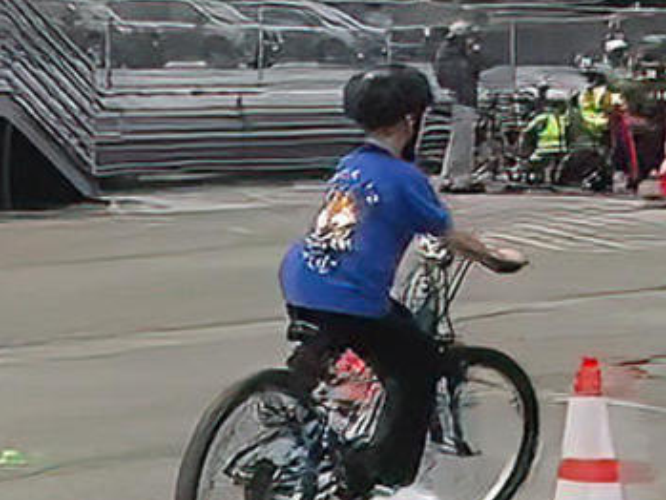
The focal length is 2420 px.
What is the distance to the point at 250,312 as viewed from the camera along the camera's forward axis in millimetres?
15745

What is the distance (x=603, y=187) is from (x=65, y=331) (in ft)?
48.8

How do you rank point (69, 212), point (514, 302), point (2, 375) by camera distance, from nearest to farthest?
point (2, 375), point (514, 302), point (69, 212)

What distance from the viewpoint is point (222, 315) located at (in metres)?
15.5

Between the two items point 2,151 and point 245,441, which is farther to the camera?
point 2,151

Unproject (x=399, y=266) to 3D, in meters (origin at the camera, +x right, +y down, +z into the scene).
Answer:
(0.21, 0.05, 7.78)

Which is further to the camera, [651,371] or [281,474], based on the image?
[651,371]

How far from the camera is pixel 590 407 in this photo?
6603 mm

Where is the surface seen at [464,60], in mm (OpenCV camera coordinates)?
(1570, -2267, 28935)

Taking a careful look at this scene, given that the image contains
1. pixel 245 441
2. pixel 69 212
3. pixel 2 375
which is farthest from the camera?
pixel 69 212

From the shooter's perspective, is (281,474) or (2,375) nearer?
(281,474)

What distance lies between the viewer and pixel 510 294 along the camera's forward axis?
1671cm

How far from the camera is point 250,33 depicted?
33737 mm

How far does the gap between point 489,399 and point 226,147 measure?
22383mm

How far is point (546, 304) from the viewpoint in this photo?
16.1 meters

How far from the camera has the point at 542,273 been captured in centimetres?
1837

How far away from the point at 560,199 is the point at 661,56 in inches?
192

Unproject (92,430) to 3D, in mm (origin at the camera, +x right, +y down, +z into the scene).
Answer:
(-1025, 769, 10300)

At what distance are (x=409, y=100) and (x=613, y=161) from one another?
20958mm

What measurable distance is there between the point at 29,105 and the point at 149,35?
230 inches

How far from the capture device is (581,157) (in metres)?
28.4

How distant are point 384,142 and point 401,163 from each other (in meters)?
0.12

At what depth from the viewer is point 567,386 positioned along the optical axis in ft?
38.9
